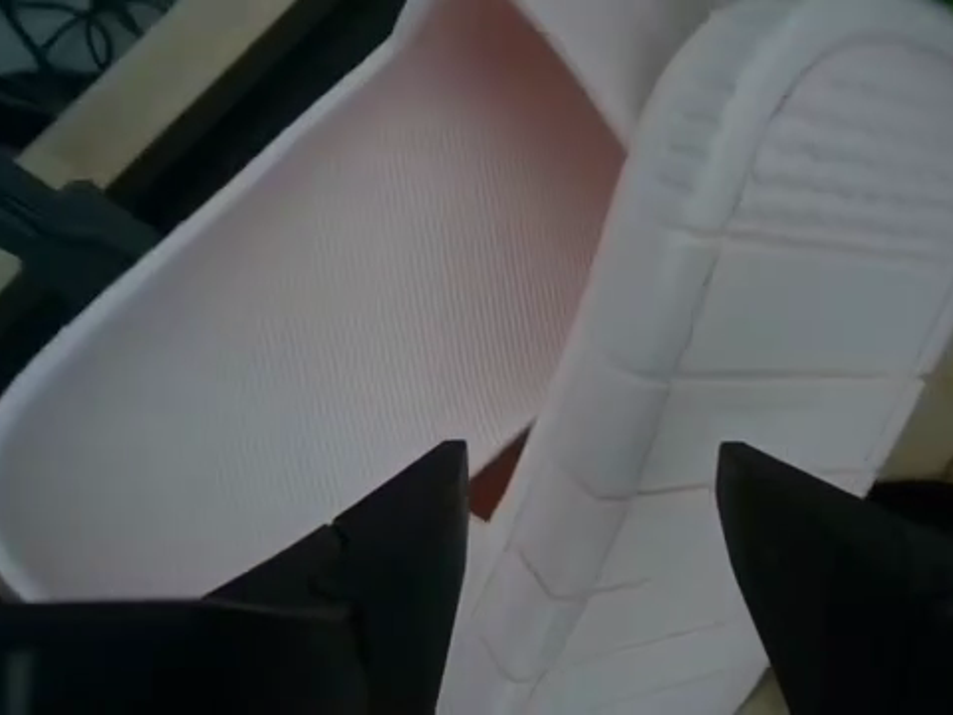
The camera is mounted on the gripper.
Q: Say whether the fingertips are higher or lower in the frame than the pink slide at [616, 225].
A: Lower.
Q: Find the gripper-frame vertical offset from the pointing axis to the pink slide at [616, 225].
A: Up: 0.041 m.
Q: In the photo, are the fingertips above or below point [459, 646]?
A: Above.
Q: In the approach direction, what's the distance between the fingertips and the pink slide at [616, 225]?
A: Approximately 0.010 m.
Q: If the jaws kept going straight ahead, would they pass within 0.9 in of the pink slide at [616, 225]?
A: Nope
